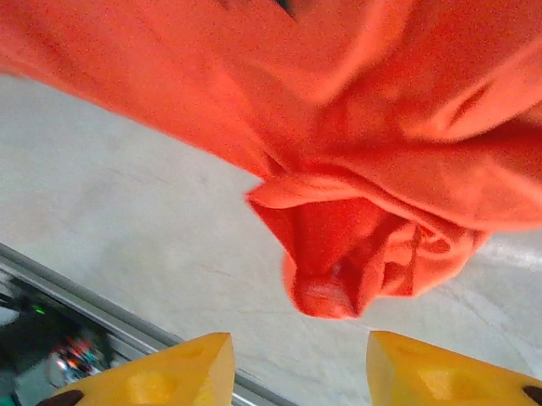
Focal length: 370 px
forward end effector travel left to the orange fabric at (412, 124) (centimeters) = 8
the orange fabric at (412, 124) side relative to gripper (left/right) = right
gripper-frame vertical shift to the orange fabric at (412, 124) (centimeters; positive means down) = -4
